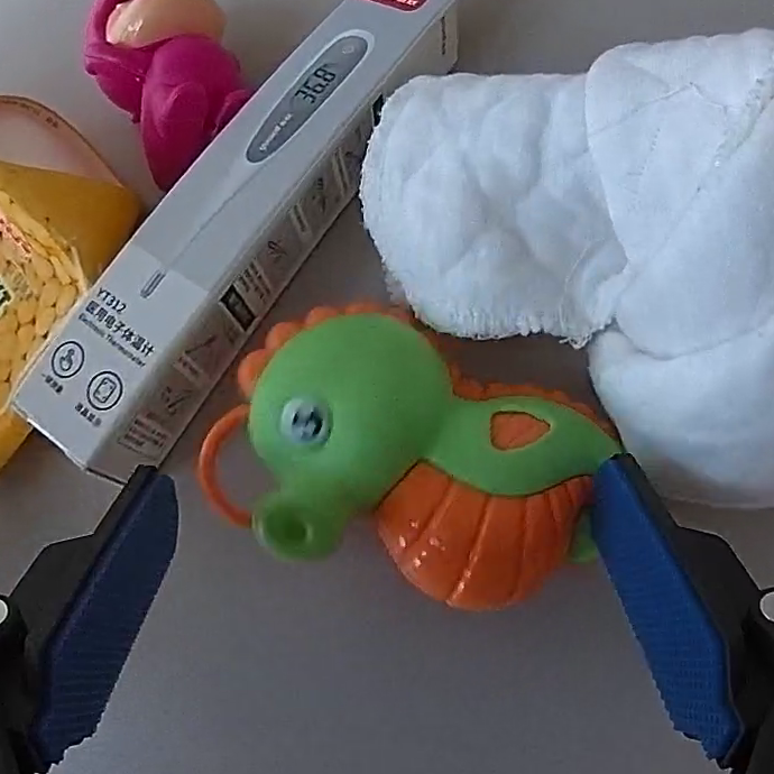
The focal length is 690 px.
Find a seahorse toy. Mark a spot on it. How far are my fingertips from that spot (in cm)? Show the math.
Where the fingertips would meet: pixel (386, 484), depth ≈ 12.9 cm
Seahorse toy: pixel (471, 480), depth ≈ 11.5 cm
Forward = object depth − fingertip depth = 11.5 − 12.9 = -1.4 cm
Right of the fingertips ≈ 1.4 cm
Down from the fingertips ≈ -0.5 cm
Straight-line distance = √(forward² + right² + down²) = √((-1.4)² + 1.4² + (-0.5)²) = 2.0 cm
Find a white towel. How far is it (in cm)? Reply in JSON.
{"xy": [720, 217], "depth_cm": 9.0}
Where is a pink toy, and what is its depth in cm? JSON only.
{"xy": [154, 55], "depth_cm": 16.0}
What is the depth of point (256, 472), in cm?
14.5
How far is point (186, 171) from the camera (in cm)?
14.9
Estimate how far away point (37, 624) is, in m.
0.071
